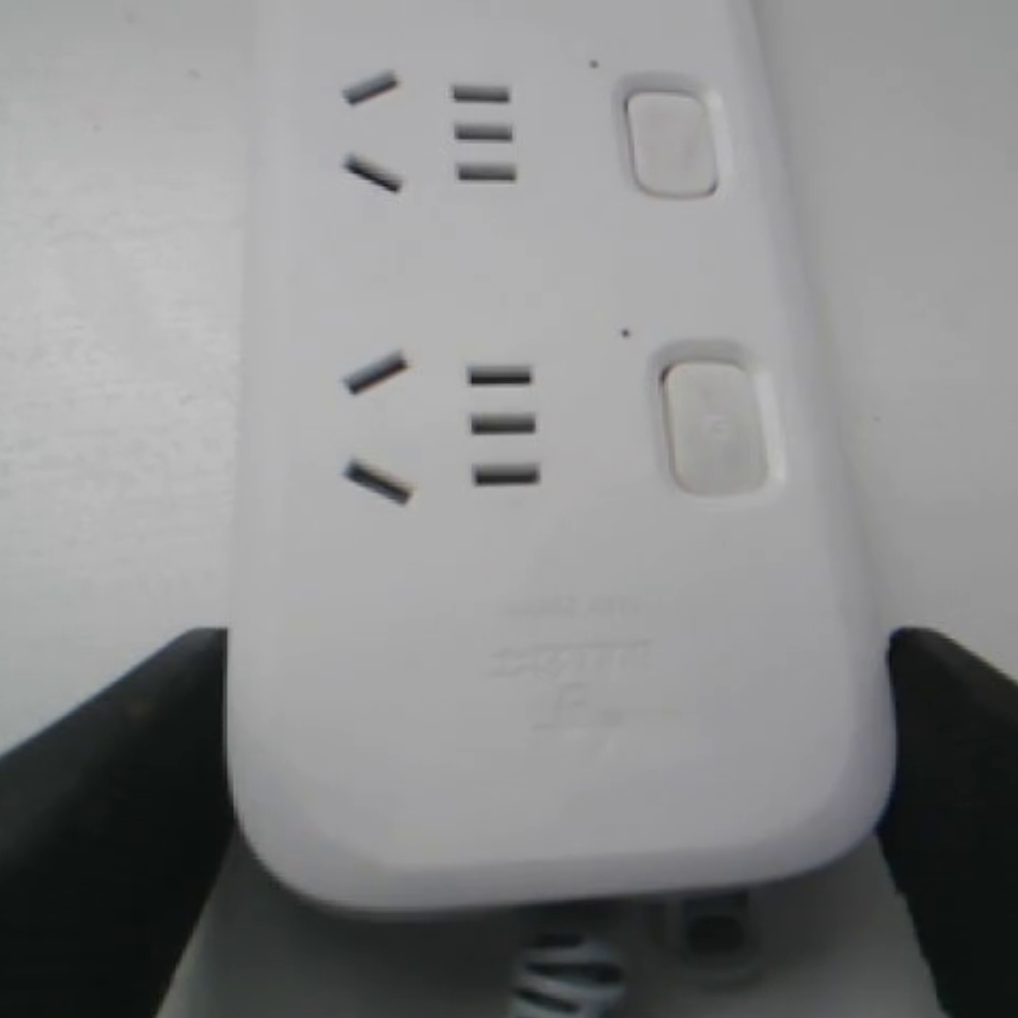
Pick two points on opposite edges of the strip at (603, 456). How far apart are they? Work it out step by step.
Actual size ≈ 7.1 cm
Opposite edges: (245, 456), (839, 456)
Apparent size = 839 - 245 = 594 px
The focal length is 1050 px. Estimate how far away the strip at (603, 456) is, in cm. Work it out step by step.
Depth = focal length × actual size / apparent size = 1050 × 7.1 / 594 = 12.6 cm
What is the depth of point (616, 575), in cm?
11.8
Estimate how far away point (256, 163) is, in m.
0.138
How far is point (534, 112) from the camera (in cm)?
14.2
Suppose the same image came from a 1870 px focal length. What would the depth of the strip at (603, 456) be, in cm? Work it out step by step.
Depth = focal length × actual size / apparent size = 1870 × 7.1 / 594 = 22.4 cm
